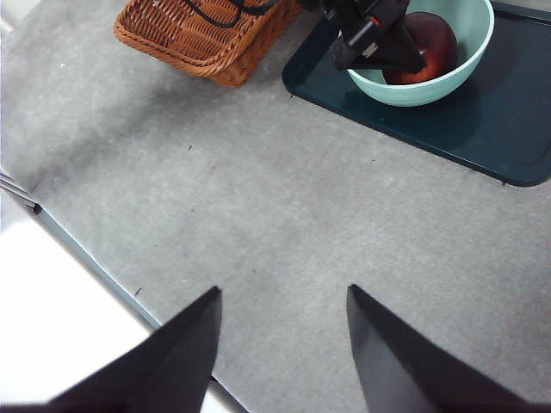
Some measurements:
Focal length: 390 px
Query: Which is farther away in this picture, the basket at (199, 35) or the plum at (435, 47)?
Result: Of the basket at (199, 35) and the plum at (435, 47), the one farther from the camera is the basket.
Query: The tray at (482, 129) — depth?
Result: Seen from the camera, the tray at (482, 129) lies at a depth of 32.0 cm.
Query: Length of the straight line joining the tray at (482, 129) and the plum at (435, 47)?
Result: The direct distance between the tray at (482, 129) and the plum at (435, 47) works out to 7.7 cm.
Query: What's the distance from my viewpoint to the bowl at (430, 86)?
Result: Seen from the camera, the bowl at (430, 86) lies at a depth of 29.2 cm.
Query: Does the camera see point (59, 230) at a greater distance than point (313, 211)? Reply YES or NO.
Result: YES
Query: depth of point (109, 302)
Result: Seen from the camera, point (109, 302) lies at a depth of 37.5 cm.
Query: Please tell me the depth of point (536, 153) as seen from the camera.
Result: The scene depth at point (536, 153) is 29.8 cm.
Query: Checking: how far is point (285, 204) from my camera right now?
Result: From the lens, point (285, 204) is about 35.3 cm away.
